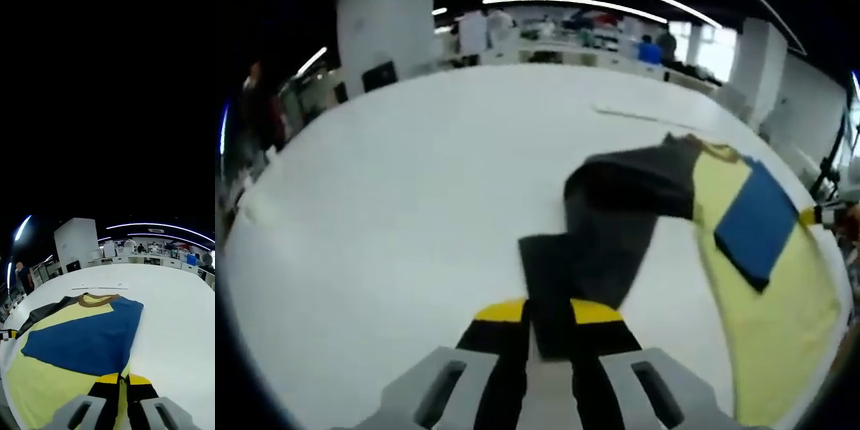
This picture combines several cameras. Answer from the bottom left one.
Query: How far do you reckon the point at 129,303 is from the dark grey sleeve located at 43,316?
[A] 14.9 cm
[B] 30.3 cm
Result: [B] 30.3 cm
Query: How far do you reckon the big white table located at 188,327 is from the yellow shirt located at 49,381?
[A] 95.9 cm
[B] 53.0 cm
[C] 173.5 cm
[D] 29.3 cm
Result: [D] 29.3 cm
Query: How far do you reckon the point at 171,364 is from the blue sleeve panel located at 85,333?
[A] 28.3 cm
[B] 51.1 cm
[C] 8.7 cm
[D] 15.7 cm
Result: [D] 15.7 cm
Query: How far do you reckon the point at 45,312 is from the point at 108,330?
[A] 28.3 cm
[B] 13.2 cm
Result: [A] 28.3 cm
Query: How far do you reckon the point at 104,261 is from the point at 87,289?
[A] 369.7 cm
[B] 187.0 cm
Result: [A] 369.7 cm
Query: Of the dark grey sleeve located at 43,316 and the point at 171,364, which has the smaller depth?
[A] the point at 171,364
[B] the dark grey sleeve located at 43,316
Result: [A] the point at 171,364
